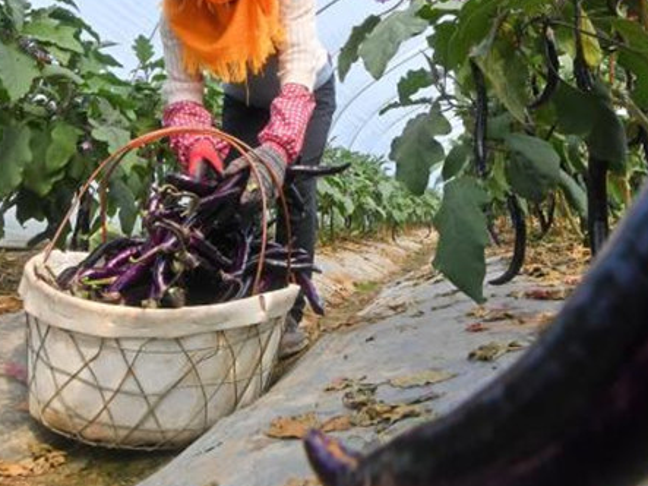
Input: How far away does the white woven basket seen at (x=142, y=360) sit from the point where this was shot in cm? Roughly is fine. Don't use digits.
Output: one hundred eighty-eight centimetres
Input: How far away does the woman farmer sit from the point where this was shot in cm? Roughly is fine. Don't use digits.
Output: two hundred thirty-eight centimetres
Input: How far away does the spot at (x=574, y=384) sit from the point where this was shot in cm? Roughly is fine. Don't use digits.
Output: sixty centimetres
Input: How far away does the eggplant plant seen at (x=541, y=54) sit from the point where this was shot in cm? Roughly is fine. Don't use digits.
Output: one hundred ninety-six centimetres
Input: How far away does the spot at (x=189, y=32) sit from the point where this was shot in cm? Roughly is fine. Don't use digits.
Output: two hundred forty-eight centimetres
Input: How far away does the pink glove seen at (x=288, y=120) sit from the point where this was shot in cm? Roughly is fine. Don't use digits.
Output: two hundred twenty-eight centimetres
